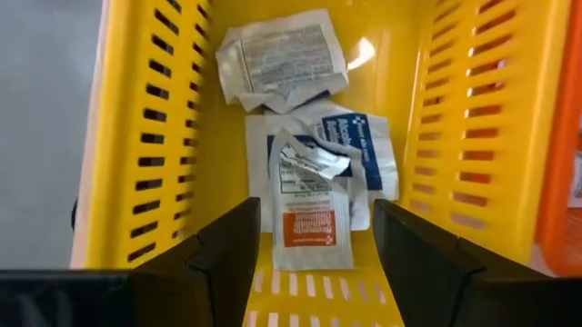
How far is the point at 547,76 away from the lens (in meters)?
0.075

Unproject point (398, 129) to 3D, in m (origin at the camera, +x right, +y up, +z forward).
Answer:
(0.046, 0.016, 0.127)

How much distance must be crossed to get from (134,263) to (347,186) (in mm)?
78

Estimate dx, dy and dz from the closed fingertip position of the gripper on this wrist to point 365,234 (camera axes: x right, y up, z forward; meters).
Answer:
(0.021, -0.010, 0.015)

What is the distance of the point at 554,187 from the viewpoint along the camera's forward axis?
0.077 meters

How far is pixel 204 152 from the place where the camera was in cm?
12.3

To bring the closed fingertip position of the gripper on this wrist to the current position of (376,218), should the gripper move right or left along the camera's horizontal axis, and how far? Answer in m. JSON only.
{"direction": "right", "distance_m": 0.019}

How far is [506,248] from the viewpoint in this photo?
78 mm

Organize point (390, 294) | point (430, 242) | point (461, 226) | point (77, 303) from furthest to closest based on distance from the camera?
point (390, 294) > point (461, 226) > point (430, 242) > point (77, 303)

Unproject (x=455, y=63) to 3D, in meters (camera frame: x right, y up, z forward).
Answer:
(0.059, 0.037, 0.106)

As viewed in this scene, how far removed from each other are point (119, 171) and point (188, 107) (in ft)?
0.142

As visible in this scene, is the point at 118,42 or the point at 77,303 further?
the point at 118,42

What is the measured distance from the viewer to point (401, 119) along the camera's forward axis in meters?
0.127

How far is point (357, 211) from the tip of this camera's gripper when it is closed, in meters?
0.019

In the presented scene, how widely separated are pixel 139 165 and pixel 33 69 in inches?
3.86

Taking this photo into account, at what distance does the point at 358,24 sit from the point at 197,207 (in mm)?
104

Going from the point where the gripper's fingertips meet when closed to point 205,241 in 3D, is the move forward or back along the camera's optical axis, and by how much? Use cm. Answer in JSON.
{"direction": "back", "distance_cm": 3.7}

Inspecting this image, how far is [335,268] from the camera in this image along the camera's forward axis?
4.76 inches

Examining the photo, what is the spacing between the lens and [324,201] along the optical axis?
4.66 inches

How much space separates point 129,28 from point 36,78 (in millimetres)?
95

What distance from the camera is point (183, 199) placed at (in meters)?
0.113

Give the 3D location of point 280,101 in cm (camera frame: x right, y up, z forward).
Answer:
(-0.5, 2.6, 11.8)

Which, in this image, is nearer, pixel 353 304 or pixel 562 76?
pixel 562 76

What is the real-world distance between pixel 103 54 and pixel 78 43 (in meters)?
0.081

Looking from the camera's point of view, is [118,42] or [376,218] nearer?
[118,42]

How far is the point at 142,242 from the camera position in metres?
0.087

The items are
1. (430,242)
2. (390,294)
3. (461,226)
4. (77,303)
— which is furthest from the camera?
(390,294)
